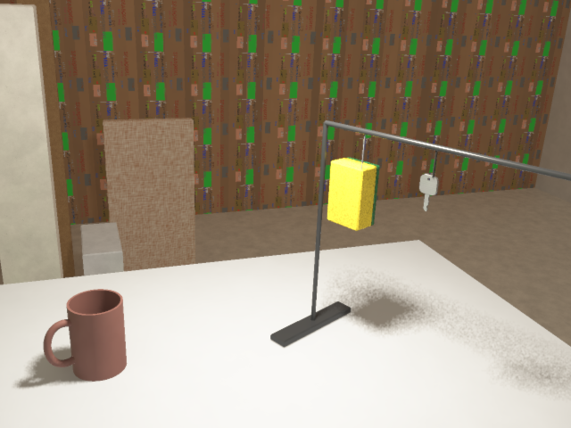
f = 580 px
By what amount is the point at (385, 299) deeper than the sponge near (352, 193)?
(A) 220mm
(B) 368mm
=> A
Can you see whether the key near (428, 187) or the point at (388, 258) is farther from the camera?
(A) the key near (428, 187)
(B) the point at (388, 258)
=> B
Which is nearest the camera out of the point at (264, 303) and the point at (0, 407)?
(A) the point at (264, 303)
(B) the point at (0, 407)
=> B
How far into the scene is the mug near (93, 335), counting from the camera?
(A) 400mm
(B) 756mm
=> B
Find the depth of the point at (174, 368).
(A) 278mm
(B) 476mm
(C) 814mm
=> C
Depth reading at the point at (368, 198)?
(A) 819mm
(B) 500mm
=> A
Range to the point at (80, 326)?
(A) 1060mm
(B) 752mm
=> B
